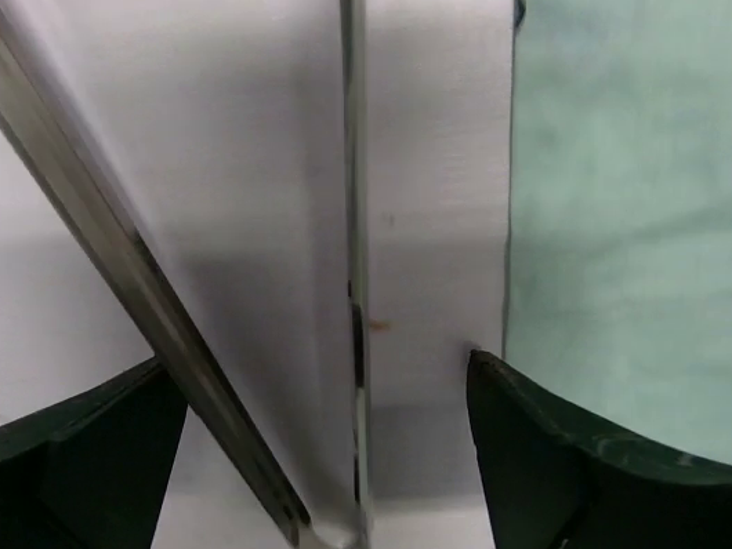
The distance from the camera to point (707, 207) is 13 centimetres.
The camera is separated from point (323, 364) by 15 centimetres.
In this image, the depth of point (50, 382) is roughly 15 centimetres.
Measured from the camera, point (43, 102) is 12 centimetres away.
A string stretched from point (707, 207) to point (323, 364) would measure 10 centimetres.
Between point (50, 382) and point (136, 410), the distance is 6 centimetres.
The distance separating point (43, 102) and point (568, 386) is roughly 15 centimetres.
